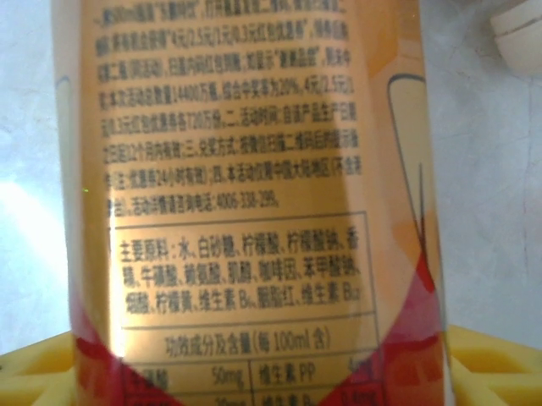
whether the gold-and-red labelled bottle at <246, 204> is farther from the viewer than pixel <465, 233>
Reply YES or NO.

NO

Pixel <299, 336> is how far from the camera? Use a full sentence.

Measured from the camera, pixel <299, 336> is 5 cm away.

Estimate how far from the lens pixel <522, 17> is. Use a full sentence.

The depth at pixel <522, 17> is 9 cm.

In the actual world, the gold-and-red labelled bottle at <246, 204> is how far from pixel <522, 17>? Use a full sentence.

Measured point to point, the gold-and-red labelled bottle at <246, 204> and pixel <522, 17> are 10 cm apart.

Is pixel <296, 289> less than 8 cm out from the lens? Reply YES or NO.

YES

